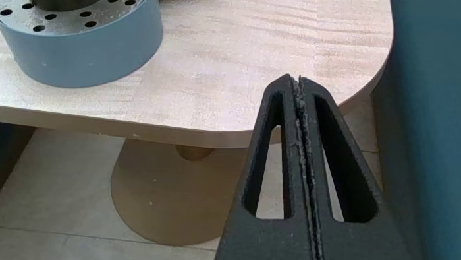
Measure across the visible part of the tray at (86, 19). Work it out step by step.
Actual size ~ 11.2 cm
Endpoints: (5, 39), (158, 3)
Apparent size = sqrt((158 - 5)**2 + (39 - 3)**2) = 157 px
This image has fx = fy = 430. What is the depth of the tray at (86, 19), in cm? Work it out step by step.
Distance = focal length * actual size / apparent size = 430 * 11.2 / 157 = 30.7 cm
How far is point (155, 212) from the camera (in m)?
1.060
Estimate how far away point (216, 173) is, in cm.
113.6
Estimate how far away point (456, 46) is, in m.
0.838
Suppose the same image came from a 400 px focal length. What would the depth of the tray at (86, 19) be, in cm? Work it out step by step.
Distance = focal length * actual size / apparent size = 400 * 11.2 / 157 = 28.5 cm
